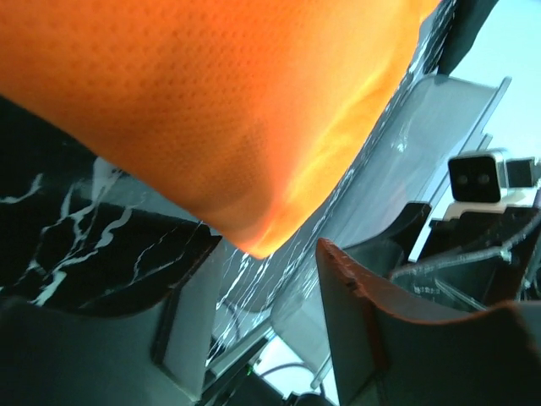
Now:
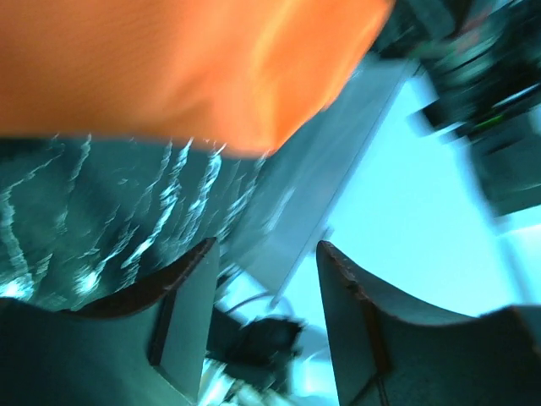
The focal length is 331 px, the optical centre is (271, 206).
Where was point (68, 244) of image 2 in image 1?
hidden
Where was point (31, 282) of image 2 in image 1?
hidden
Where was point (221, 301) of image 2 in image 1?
[254, 369]
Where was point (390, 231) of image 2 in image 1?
hidden
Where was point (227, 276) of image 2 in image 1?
[265, 340]
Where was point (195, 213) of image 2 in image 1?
[257, 278]
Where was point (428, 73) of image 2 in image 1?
moved
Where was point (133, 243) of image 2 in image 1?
hidden
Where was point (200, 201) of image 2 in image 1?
[263, 267]
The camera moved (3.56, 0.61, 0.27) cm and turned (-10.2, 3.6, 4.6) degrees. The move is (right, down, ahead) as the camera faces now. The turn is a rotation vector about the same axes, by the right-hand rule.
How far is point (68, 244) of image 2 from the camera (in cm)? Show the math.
Match in image 1: hidden, so can't triangulate
Depth ≈ 14.5 cm
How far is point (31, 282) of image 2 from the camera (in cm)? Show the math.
Match in image 1: hidden, so can't triangulate
Depth ≈ 13.6 cm
